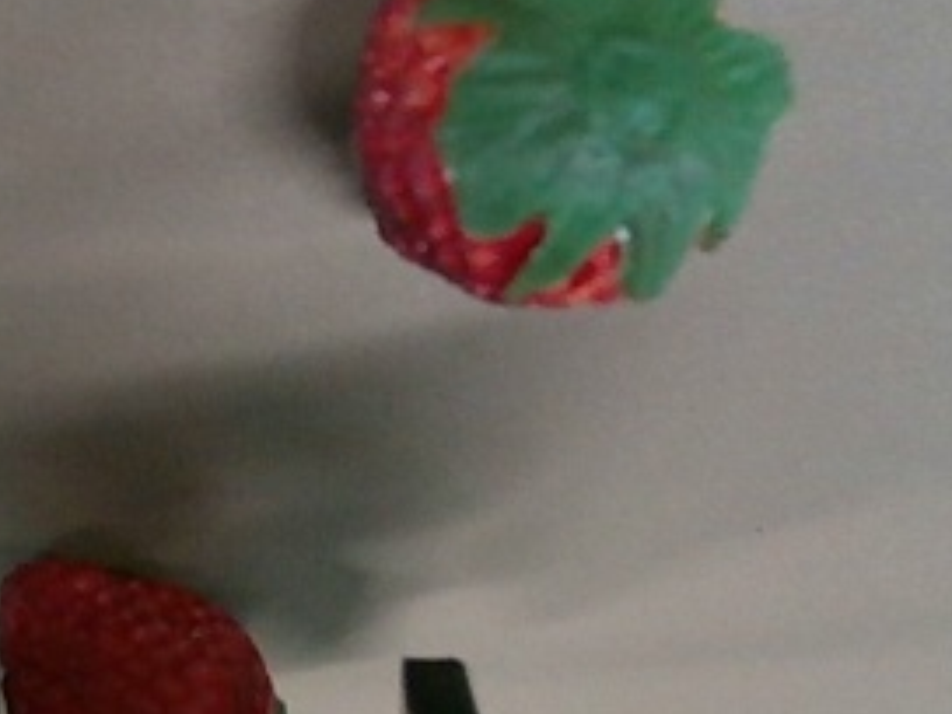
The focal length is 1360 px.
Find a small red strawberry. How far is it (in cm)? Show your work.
Position in the image: (565, 117)
Endpoints: (373, 30), (745, 199)
Apparent size = sqrt((745 - 373)^2 + (199 - 30)^2) = 409 px
Physical size ≈ 3.0 cm
Depth = focal length * physical size / apparent size = 1360 * 3.0 / 409 = 10.0 cm
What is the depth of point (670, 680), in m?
0.19
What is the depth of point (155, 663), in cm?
14.5
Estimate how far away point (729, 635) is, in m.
0.18
